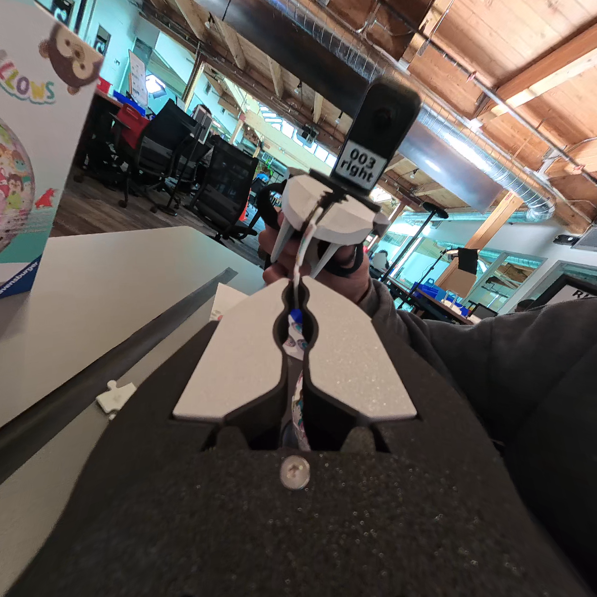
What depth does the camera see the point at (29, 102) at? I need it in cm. 14.3cm.
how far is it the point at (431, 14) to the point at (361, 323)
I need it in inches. 150.0in.
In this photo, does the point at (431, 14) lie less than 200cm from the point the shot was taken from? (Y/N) N.
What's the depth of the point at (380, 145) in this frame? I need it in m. 0.214m.
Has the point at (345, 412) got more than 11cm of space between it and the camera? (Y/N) N.
